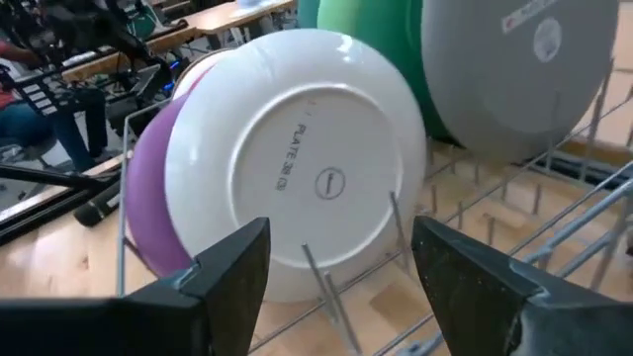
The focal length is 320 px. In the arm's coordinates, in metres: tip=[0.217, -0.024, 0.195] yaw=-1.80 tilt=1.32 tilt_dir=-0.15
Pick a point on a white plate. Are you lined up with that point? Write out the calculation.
White plate: pixel (295, 147)
Where the gripper would land if lowered straight down: below the image
Offset right in the image ~ -0.029 m
Offset up in the image ~ 0.088 m
Image right, in the arm's axes = (cos(yaw), sin(yaw)) = (cos(-1.80), sin(-1.80)) = (-0.227, -0.974)
Image up, in the arm's axes = (-sin(yaw), cos(yaw)) = (0.974, -0.227)
Move = offset right * image right + offset up * image up = -0.029 * (-0.227, -0.974) + 0.088 * (0.974, -0.227) = (0.092, 0.008) m
Target = tip + move = (0.217, -0.024) + (0.092, 0.008) = (0.309, -0.016) m
Distance to move = sqrt(0.092**2 + 0.008**2) = 0.092 m
Lined up (within 0.02 m)? 0.092 >= 0.02, so no
